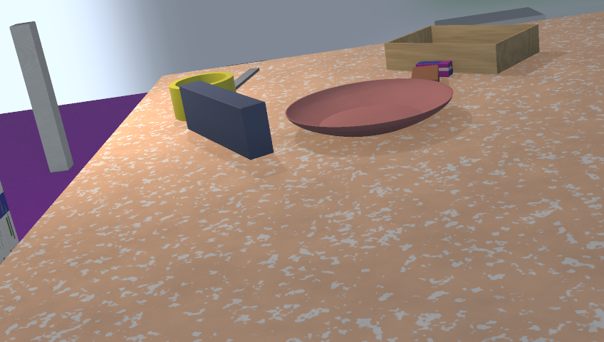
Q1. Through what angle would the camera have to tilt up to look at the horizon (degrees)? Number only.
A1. 20

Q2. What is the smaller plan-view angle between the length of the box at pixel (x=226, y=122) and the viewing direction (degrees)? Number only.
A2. 27

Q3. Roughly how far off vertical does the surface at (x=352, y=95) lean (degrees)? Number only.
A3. 60

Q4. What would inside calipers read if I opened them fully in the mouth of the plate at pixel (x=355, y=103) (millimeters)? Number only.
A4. 205

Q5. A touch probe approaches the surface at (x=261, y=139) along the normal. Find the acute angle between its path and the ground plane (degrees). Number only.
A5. 0

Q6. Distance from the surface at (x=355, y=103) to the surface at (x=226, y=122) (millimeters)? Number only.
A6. 198

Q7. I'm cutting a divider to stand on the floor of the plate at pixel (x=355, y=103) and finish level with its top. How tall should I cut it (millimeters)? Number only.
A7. 25

